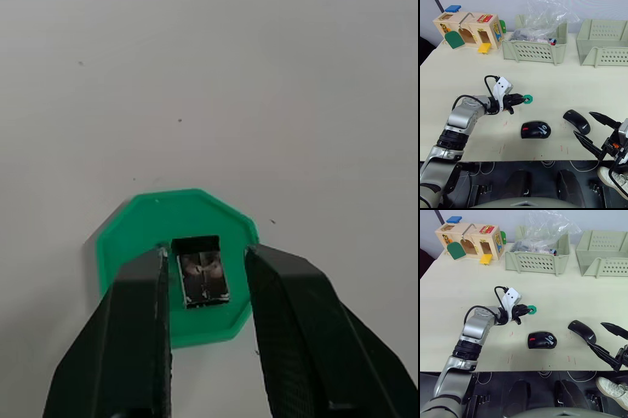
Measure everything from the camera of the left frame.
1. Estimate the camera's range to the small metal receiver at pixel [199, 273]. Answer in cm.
Estimated at 12.9 cm.
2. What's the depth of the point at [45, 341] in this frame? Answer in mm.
The camera is 121 mm from the point at [45, 341].
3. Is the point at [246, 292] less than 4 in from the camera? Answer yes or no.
No
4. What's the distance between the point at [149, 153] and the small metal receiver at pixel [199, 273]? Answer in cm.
Around 5.0 cm.
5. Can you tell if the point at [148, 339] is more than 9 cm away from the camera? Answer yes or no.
No
